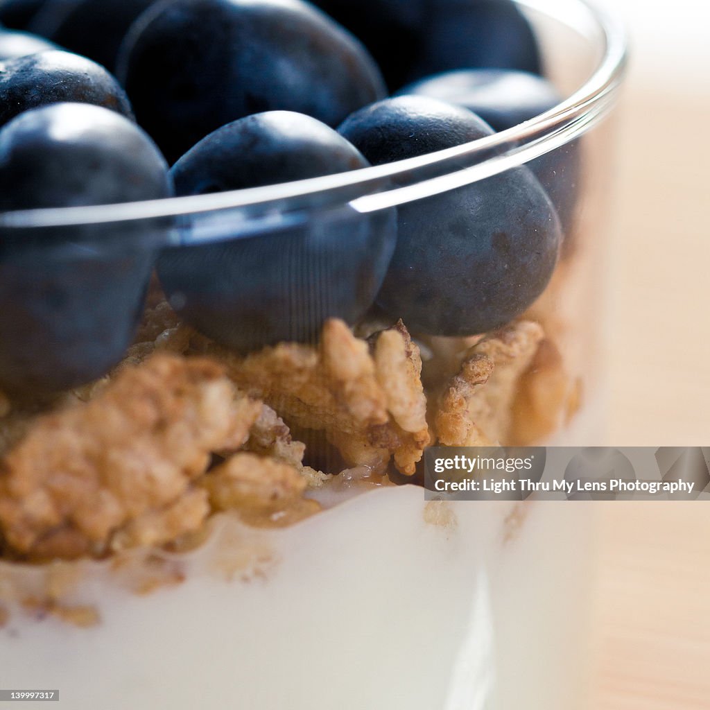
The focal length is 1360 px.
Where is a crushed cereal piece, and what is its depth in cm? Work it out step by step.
Position in the image: (343, 393)
Edge pixels: (209, 347), (426, 425)
Size in pixels = √((426 - 209)² + (425 - 347)²) = 231 px
Physical size ≈ 1.5 cm
Distance from the camera = focal length × physical size / size in pixels = 1360 × 1.5 / 231 = 8.8 cm
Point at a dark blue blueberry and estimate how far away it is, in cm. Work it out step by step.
Position in the image: (281, 252)
Edge pixels: (268, 343), (281, 111)
Size in pixels = √((281 - 268)² + (343 - 111)²) = 232 px
Physical size ≈ 1.4 cm
Distance from the camera = focal length × physical size / size in pixels = 1360 × 1.4 / 232 = 8.2 cm
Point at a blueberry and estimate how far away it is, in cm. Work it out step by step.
Position in the image: (459, 226)
Edge pixels: (399, 98), (501, 324)
Size in pixels = √((501 - 399)² + (324 - 98)²) = 248 px
Physical size ≈ 1.7 cm
Distance from the camera = focal length × physical size / size in pixels = 1360 × 1.7 / 248 = 9.3 cm
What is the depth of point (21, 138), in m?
0.083
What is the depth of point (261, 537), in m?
0.087
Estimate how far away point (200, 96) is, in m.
0.112
